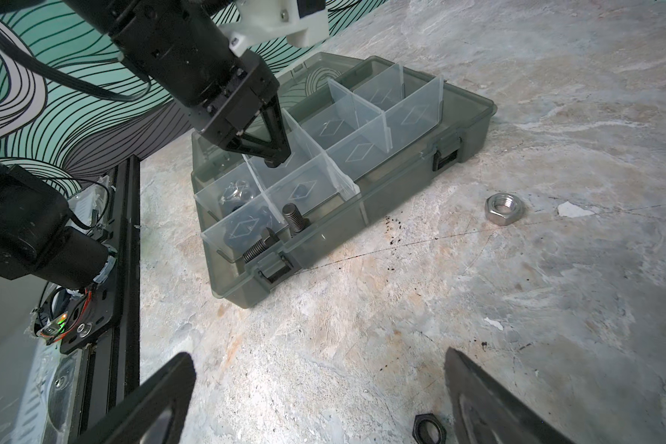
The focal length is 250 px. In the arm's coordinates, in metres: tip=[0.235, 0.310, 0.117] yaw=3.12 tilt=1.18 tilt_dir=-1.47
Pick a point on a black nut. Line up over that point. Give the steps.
Black nut: pixel (422, 420)
Where the gripper would land: (361, 403)
Error right in the picture ~ 0.037 m
Error up in the picture ~ -0.011 m
Picture right, in the arm's axes = (cos(yaw), sin(yaw)) = (cos(3.12), sin(3.12)) = (-1.000, 0.022)
Picture up, in the arm's axes = (-sin(yaw), cos(yaw)) = (-0.022, -1.000)
Move = error right * picture right + error up * picture up = 0.037 * (-1.000, 0.022) + (-0.011) * (-0.022, -1.000) = (-0.037, 0.012) m
New position = tip + move = (0.235, 0.310) + (-0.037, 0.012) = (0.198, 0.322) m
Length of the move = sqrt((-0.037)**2 + 0.012**2) = 0.039 m
Lined up to begin with (within 0.02 m)? 0.039 >= 0.02, so no
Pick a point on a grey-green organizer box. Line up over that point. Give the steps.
Grey-green organizer box: pixel (452, 141)
Where the gripper would land: (361, 403)
Error right in the picture ~ 0.112 m
Error up in the picture ~ 0.176 m
Picture right, in the arm's axes = (cos(yaw), sin(yaw)) = (cos(3.12), sin(3.12)) = (-1.000, 0.022)
Picture up, in the arm's axes = (-sin(yaw), cos(yaw)) = (-0.022, -1.000)
Move = error right * picture right + error up * picture up = 0.112 * (-1.000, 0.022) + 0.176 * (-0.022, -1.000) = (-0.116, -0.174) m
New position = tip + move = (0.235, 0.310) + (-0.116, -0.174) = (0.119, 0.136) m
Length of the move = sqrt((-0.116)**2 + (-0.174)**2) = 0.209 m
Lined up to begin with (within 0.02 m)? 0.209 >= 0.02, so no
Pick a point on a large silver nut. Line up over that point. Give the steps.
Large silver nut: pixel (504, 205)
Where the gripper would land: (361, 403)
Error right in the picture ~ 0.142 m
Error up in the picture ~ 0.127 m
Picture right, in the arm's axes = (cos(yaw), sin(yaw)) = (cos(3.12), sin(3.12)) = (-1.000, 0.022)
Picture up, in the arm's axes = (-sin(yaw), cos(yaw)) = (-0.022, -1.000)
Move = error right * picture right + error up * picture up = 0.142 * (-1.000, 0.022) + 0.127 * (-0.022, -1.000) = (-0.145, -0.124) m
New position = tip + move = (0.235, 0.310) + (-0.145, -0.124) = (0.090, 0.186) m
Length of the move = sqrt((-0.145)**2 + (-0.124)**2) = 0.191 m
Lined up to begin with (within 0.02 m)? 0.191 >= 0.02, so no
